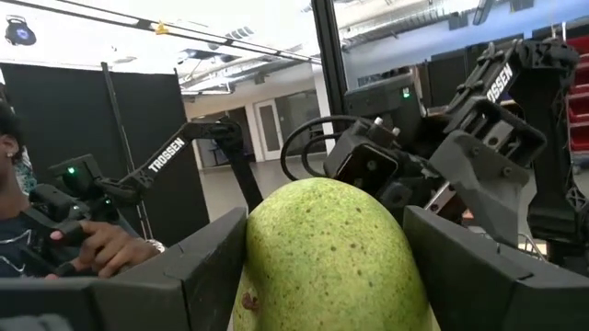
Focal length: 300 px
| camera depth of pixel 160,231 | 6.5 ft |
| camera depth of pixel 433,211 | 0.7 ft |
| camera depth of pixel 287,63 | 16.7 ft |
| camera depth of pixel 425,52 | 14.7 ft |
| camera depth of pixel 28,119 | 4.6 ft |
